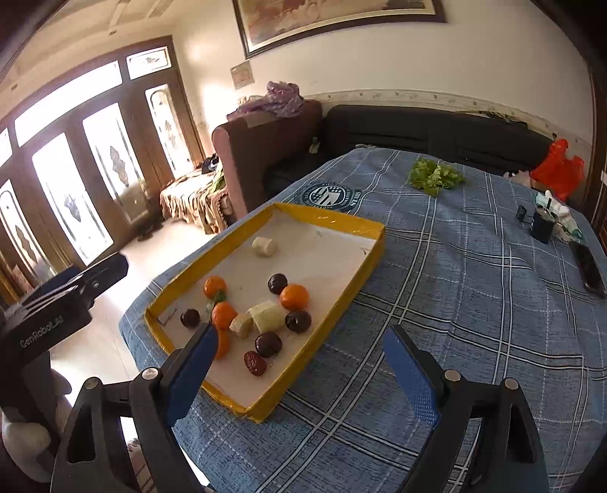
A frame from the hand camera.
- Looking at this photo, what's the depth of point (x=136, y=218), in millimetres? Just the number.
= 2455
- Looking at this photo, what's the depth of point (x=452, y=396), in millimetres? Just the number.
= 56
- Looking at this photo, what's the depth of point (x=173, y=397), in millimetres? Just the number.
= 61
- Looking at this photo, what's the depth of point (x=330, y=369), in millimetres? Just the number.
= 226
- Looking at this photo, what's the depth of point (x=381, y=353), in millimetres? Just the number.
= 228
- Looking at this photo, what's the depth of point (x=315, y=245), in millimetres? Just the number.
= 383
